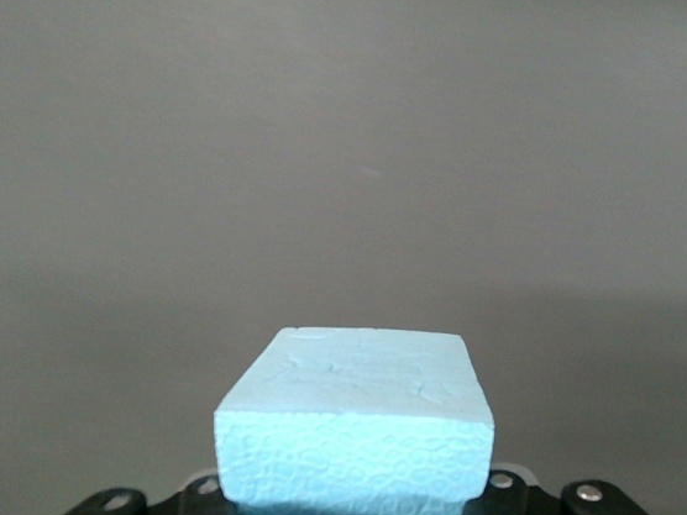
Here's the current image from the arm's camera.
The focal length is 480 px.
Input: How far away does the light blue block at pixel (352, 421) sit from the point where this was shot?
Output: 109 millimetres
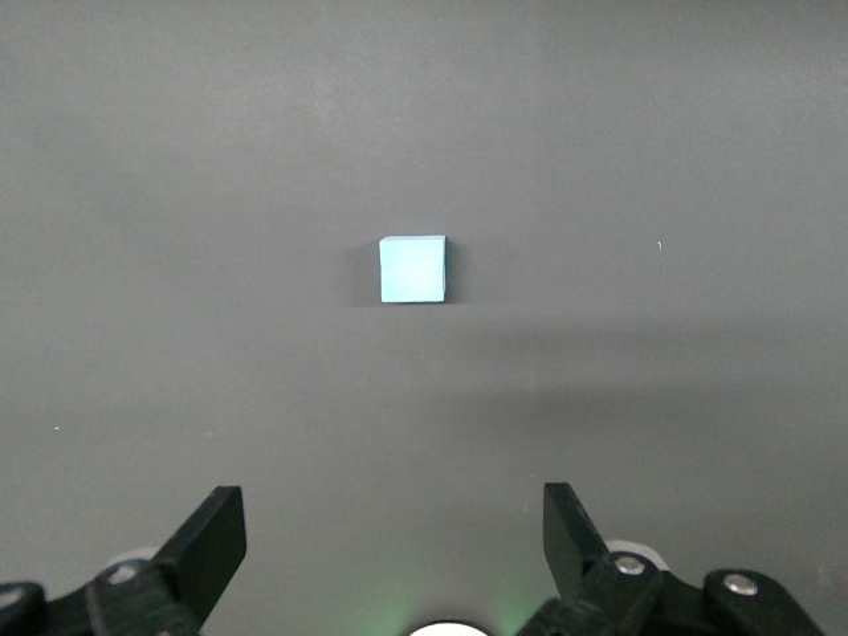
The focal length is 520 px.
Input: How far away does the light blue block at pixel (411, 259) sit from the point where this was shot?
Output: 495 millimetres
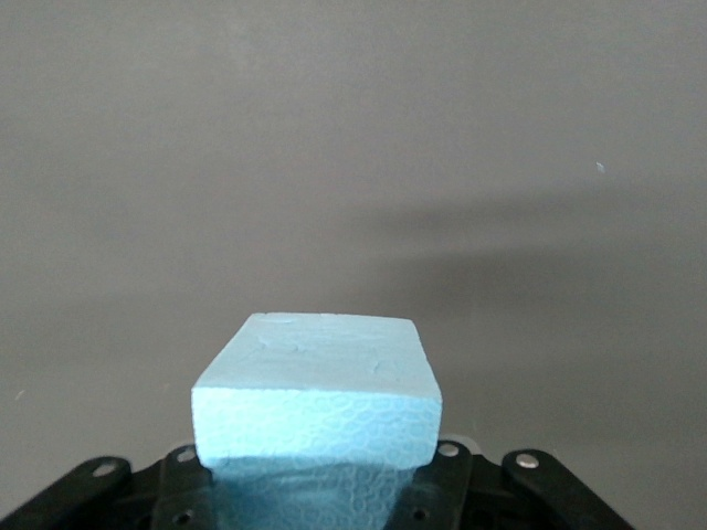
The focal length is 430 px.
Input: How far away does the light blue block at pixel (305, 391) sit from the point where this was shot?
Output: 108 millimetres
